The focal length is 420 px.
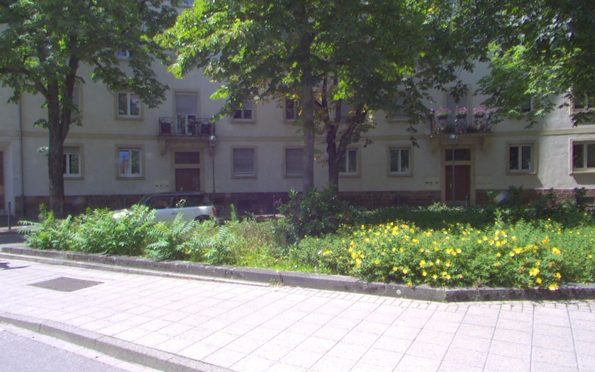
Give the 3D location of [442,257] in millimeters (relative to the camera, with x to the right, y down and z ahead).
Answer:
(1782, 855, 5323)

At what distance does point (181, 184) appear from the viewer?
2316 centimetres

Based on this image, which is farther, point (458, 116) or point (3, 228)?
point (458, 116)

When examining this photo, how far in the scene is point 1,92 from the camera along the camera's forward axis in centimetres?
1931

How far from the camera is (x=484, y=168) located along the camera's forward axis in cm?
2411

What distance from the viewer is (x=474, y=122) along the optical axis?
24203 millimetres

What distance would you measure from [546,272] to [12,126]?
2237 centimetres

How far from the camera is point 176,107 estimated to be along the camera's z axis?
22877mm

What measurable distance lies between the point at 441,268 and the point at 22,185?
20665 millimetres

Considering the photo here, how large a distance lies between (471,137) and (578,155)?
881 centimetres

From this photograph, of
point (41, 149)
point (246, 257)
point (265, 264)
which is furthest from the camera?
point (41, 149)

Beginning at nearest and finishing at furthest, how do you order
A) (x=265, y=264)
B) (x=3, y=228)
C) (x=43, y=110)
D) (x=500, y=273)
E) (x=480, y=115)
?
1. (x=500, y=273)
2. (x=265, y=264)
3. (x=3, y=228)
4. (x=43, y=110)
5. (x=480, y=115)

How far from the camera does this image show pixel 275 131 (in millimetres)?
24191

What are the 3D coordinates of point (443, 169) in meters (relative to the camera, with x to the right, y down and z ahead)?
(8.20, -0.90, 24.42)

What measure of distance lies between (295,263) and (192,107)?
18.6 meters

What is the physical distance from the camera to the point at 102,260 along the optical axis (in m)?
7.87

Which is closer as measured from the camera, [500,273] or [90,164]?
[500,273]

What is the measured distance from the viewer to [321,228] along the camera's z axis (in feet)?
24.3

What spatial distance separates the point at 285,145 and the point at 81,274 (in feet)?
57.9

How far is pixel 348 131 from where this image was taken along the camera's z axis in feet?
67.0

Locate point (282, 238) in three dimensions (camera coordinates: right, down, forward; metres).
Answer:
(-0.27, 0.92, 7.60)

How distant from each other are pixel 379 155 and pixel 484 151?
5619mm
